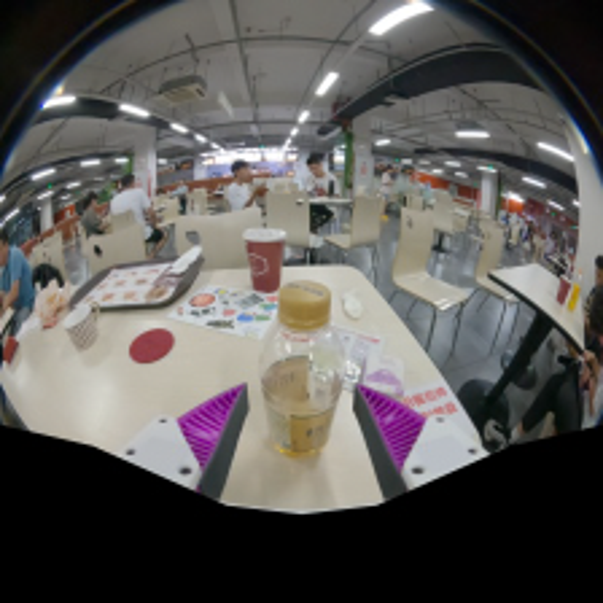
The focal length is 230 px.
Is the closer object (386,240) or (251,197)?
(251,197)

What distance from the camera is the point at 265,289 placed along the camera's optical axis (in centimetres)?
50.1

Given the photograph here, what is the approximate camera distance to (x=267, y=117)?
5.491 metres

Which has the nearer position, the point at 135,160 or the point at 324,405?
the point at 324,405

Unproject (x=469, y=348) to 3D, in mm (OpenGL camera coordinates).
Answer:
(1284, -372, -1443)

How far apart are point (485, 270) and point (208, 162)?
810.6cm

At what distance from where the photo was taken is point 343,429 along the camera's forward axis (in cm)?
23.0

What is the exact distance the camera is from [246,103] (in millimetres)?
4275

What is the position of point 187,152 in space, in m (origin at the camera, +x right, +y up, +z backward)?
(-3.881, 4.961, -5.968)

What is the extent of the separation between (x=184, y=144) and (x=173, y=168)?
93.0 centimetres

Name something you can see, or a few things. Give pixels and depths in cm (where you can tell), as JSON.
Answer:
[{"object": "tan cap", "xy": [305, 305], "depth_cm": 12.1}, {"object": "small crumpled clear wrapper", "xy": [353, 348]}, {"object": "pale cream tabletop", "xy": [162, 378], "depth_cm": 27.8}, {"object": "flat dark-red round disc", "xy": [152, 345], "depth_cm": 33.2}]

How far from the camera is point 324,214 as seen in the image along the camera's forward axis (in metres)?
2.671

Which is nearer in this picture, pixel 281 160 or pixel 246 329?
pixel 246 329

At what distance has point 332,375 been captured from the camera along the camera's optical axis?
136 millimetres

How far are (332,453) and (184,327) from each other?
1.064 feet

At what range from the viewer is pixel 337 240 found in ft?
6.561

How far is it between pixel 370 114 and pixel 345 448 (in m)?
7.181

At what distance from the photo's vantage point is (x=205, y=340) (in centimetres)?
35.8
